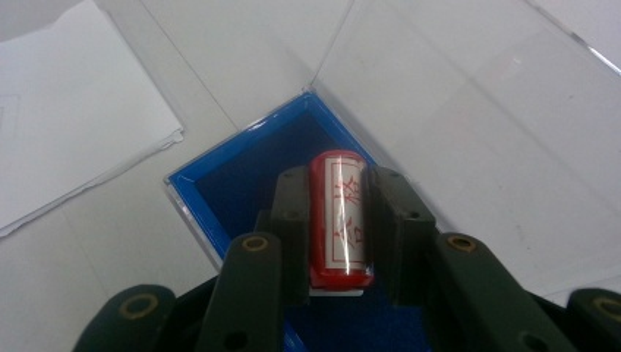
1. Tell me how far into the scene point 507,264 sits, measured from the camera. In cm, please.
15.6 cm
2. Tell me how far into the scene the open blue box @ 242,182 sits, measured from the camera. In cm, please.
14.6 cm
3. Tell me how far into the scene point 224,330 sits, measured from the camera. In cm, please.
4.8 cm
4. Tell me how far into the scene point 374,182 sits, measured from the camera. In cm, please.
9.2 cm
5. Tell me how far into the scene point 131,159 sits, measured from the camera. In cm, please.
16.0 cm
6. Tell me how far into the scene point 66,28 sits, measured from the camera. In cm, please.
18.4 cm
